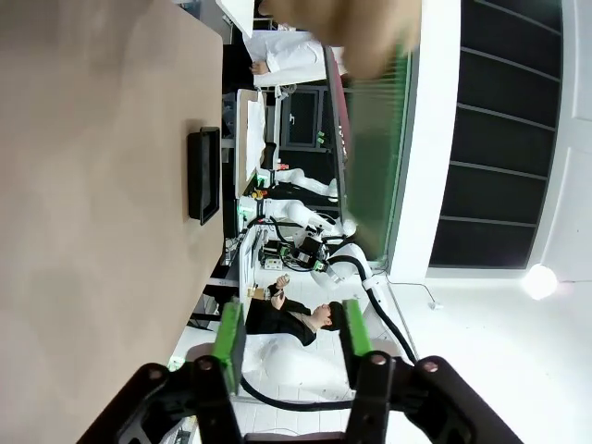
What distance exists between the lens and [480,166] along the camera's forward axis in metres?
4.51

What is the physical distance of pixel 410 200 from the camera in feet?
14.80

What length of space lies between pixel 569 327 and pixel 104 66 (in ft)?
18.56

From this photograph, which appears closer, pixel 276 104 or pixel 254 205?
pixel 254 205

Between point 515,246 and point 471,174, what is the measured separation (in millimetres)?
1746

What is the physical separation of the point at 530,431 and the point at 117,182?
12.647 feet

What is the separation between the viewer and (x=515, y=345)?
350.7cm

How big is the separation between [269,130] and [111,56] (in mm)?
3638

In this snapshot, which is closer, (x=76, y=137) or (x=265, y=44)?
(x=76, y=137)

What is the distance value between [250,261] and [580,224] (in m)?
4.75

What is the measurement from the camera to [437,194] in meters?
4.47

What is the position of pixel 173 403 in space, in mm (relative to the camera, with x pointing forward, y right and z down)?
(92, -39, 56)

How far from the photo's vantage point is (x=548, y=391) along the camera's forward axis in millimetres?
2693

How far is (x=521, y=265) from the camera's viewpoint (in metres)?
5.18

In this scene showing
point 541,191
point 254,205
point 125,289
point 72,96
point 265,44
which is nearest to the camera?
point 72,96

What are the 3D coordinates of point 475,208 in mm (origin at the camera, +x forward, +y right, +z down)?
(4776, 2854, -291)

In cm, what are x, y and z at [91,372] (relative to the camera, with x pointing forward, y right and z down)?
(28.8, -21.8, 15.5)

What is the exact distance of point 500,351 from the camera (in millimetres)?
3471

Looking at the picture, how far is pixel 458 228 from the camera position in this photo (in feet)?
16.15

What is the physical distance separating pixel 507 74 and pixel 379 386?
545.3 cm

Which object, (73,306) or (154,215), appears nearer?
(73,306)

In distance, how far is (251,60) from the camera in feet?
5.46

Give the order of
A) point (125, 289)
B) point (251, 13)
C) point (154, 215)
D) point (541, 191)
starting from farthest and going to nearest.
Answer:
point (541, 191) > point (251, 13) > point (154, 215) > point (125, 289)
